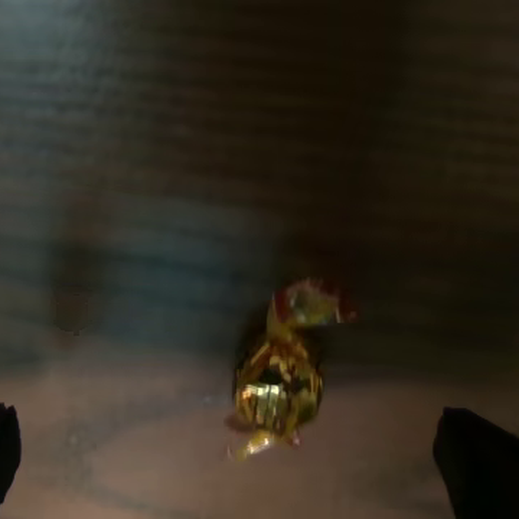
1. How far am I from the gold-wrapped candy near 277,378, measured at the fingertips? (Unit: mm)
about 11 mm
